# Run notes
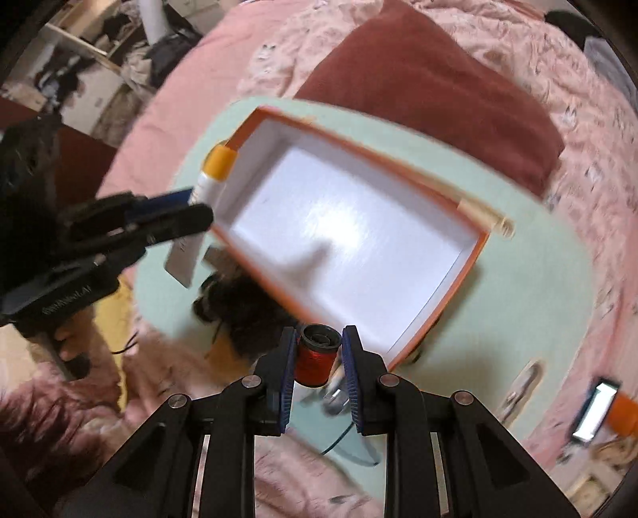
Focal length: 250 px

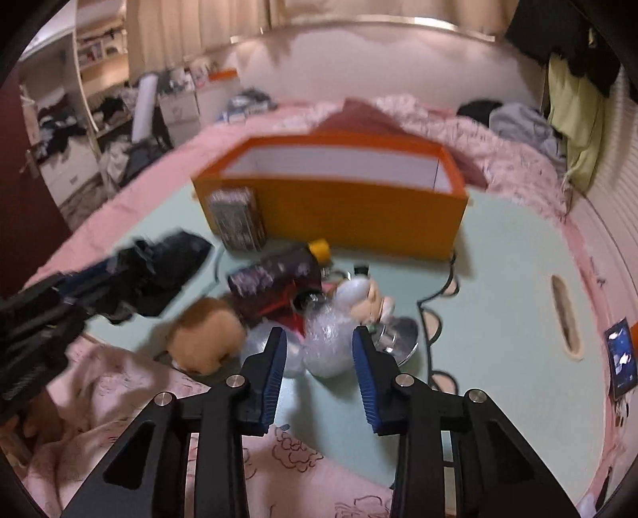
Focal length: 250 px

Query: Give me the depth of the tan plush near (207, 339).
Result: 0.143 metres
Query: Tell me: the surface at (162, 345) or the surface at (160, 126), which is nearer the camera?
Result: The surface at (162, 345)
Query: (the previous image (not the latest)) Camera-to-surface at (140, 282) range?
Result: 0.377 metres
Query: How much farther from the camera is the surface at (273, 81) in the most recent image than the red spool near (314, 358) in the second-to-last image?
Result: 1.095 metres
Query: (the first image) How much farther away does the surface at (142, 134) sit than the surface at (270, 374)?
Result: 0.434 metres
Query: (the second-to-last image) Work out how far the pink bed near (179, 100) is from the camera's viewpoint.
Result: 0.490 metres
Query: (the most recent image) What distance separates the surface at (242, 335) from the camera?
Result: 0.155 metres
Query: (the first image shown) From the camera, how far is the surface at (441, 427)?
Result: 0.064 metres
